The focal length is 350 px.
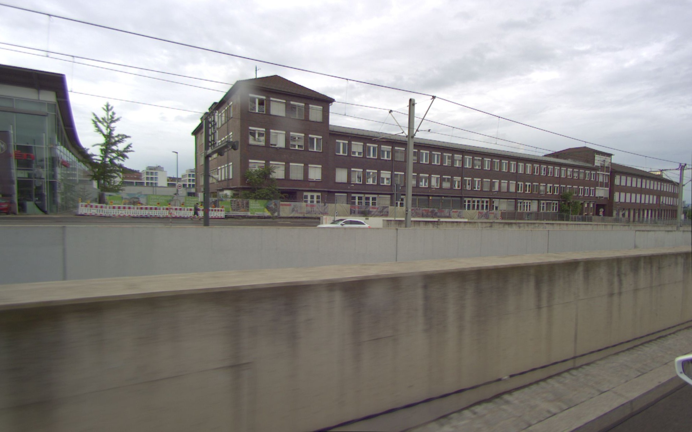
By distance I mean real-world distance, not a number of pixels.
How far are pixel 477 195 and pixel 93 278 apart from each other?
66.1 metres

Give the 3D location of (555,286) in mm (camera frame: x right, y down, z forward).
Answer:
(1824, 574, 3123)

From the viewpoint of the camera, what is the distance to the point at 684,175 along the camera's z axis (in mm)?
38901

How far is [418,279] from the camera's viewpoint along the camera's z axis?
1475 centimetres

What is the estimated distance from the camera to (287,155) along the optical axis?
151 feet

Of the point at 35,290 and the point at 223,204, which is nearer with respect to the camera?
the point at 35,290

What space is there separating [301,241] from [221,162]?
4299cm

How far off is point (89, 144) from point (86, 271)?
40.2 meters

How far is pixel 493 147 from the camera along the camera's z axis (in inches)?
3045

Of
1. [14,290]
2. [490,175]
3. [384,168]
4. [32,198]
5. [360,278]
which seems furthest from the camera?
[490,175]

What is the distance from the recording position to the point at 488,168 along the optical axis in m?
68.3

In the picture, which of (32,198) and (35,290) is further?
(32,198)

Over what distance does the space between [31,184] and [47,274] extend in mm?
28449

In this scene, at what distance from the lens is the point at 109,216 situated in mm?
32168

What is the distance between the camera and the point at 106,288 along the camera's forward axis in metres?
9.24

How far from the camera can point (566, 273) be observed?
3.19 meters

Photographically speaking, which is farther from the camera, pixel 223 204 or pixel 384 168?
pixel 384 168

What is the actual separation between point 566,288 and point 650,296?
6.03 ft

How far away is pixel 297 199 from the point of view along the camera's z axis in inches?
1849

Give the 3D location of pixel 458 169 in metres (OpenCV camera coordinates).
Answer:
(19.85, -8.62, 64.17)

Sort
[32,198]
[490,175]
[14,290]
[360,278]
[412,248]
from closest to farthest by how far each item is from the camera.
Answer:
[14,290], [360,278], [412,248], [32,198], [490,175]

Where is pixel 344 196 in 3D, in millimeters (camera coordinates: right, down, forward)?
(-620, -3067, 52011)

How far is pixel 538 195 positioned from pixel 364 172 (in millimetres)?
45829
